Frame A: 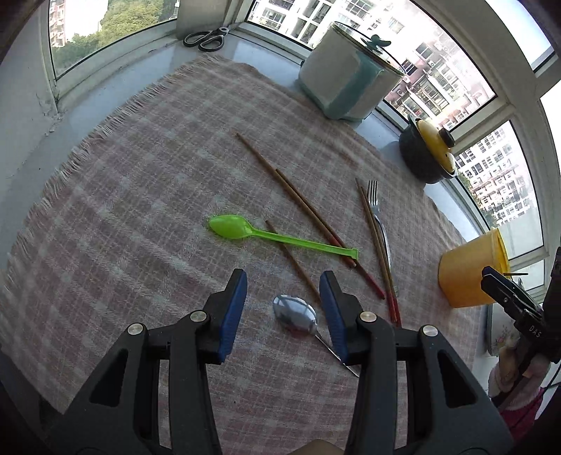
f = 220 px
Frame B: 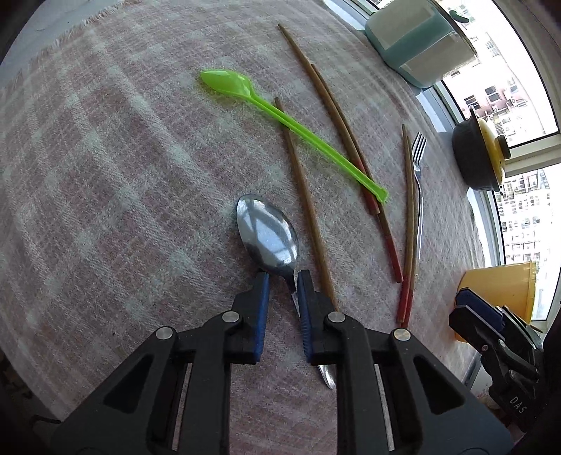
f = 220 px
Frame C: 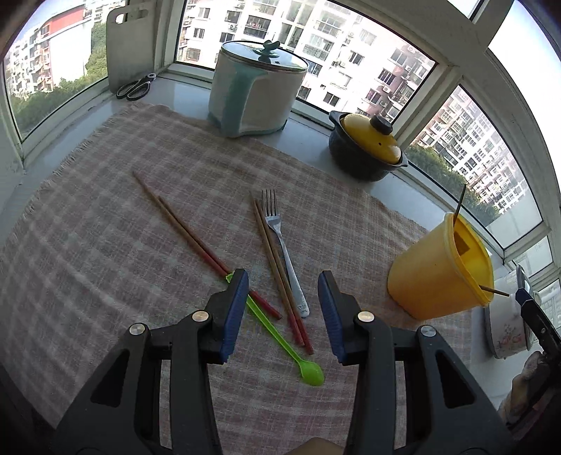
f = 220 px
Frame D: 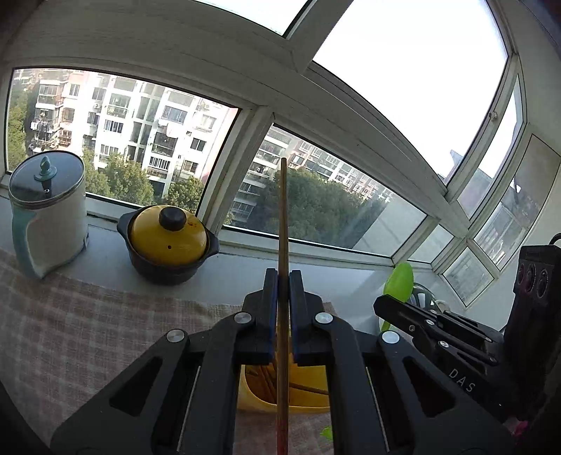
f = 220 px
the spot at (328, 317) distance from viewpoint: 3.1 inches.
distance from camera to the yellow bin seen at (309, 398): 8.8 inches.
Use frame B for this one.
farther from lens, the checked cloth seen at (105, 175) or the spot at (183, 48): The spot at (183, 48).
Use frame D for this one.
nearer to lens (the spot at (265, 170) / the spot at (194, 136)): The spot at (194, 136).
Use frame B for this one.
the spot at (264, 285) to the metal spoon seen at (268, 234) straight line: 1.2 inches.
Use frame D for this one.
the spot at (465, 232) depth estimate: 43.2 inches.
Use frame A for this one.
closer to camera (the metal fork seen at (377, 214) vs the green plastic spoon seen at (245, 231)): The green plastic spoon.
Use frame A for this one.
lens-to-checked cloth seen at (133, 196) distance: 7.1 inches.
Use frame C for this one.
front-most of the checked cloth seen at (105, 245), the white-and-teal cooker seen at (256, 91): The checked cloth.
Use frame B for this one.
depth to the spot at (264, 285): 4.0 inches.
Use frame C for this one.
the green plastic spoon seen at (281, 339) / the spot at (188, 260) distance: 5.6 inches.
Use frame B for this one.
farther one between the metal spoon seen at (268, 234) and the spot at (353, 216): The spot at (353, 216).
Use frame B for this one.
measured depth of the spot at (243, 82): 4.9 inches.
